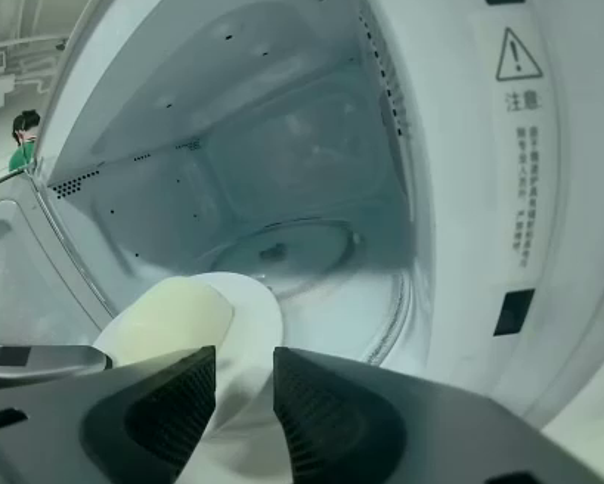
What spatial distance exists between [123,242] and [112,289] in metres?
0.062

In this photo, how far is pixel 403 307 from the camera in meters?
0.126

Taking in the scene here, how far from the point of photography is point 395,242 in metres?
0.190

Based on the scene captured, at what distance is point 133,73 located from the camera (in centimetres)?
7.3

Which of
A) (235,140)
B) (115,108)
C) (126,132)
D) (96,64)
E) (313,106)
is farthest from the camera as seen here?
(235,140)

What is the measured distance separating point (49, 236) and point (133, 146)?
0.140 meters

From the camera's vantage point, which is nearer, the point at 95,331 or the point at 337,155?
the point at 95,331

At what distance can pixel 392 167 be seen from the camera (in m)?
0.281

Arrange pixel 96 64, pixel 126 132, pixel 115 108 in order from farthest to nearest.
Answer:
pixel 126 132, pixel 115 108, pixel 96 64

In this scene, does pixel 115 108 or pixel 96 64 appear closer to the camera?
pixel 96 64

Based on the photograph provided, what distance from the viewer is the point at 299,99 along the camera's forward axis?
0.269 metres

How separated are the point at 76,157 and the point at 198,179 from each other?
0.744 ft

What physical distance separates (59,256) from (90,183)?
0.088 meters

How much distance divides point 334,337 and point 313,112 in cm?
27.1

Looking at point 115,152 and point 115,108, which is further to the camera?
point 115,152

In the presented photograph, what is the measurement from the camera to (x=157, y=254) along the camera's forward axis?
25.8 cm

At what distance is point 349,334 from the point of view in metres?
0.125

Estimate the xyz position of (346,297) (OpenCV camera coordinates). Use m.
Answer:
(0.031, 0.038, 0.154)

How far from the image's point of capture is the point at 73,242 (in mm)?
150

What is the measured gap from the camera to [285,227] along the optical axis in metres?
0.307

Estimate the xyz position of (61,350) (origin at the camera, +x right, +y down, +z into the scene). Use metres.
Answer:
(-0.135, 0.066, 0.073)

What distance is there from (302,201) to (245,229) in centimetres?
10.5

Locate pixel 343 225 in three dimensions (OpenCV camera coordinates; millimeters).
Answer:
(48, -20, 263)
